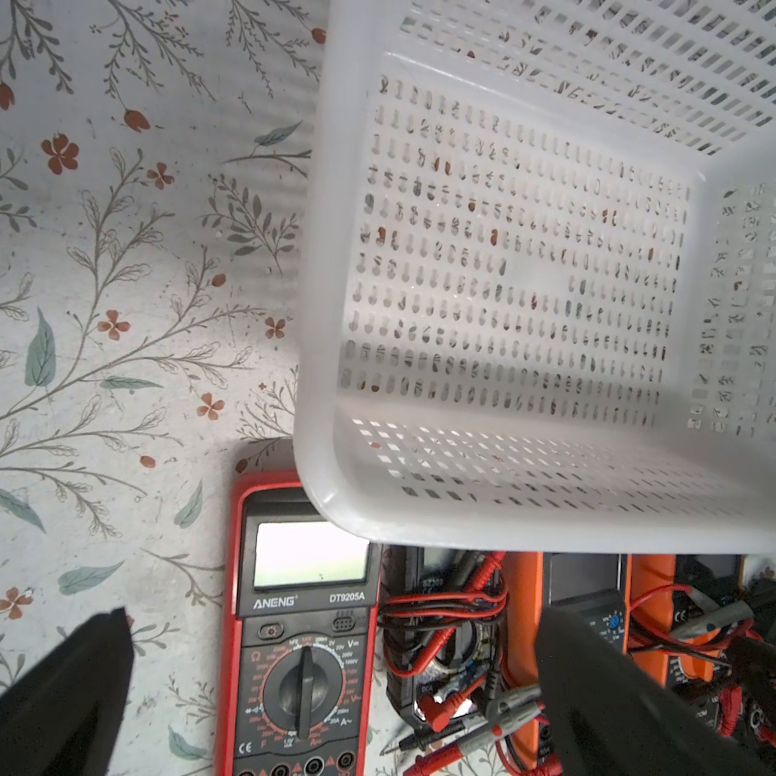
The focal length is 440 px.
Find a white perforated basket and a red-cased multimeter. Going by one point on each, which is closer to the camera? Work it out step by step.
White perforated basket: pixel (623, 216), depth ≈ 31.2 cm
Red-cased multimeter: pixel (304, 572), depth ≈ 23.2 cm
Comparison: 23.2 < 31.2
Closer to the camera: red-cased multimeter
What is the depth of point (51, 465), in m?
0.22
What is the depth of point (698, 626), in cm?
31.0
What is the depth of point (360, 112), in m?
0.15
